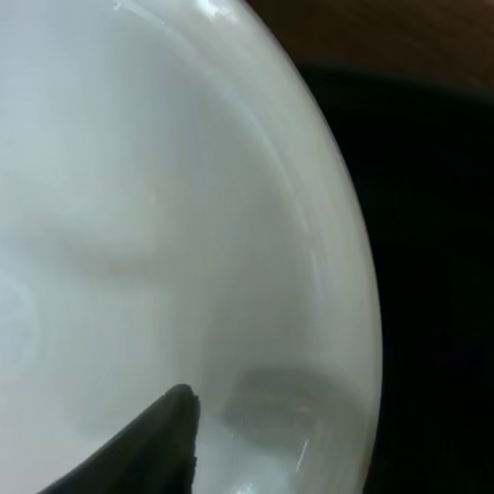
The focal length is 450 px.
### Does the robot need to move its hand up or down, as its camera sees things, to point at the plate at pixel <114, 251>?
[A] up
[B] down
[A] up

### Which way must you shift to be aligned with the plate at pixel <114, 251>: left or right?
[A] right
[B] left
[B] left

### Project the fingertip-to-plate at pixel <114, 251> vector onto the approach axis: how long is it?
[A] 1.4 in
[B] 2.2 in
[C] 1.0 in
[C] 1.0 in

